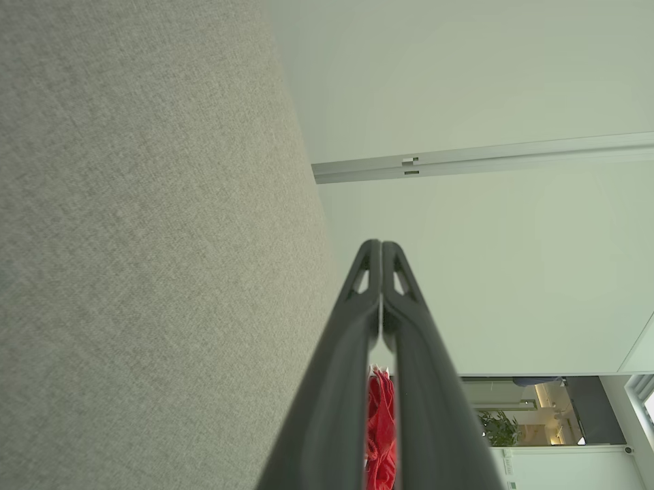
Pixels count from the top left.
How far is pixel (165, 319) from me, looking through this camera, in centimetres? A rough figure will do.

17 centimetres.

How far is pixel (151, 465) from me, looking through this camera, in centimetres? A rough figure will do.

16 centimetres.

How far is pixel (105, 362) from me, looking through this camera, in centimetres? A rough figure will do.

14 centimetres.

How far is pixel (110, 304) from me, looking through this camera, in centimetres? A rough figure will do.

14 centimetres.

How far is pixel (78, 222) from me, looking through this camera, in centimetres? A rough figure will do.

13 centimetres.

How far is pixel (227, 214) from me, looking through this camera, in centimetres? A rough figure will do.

21 centimetres.

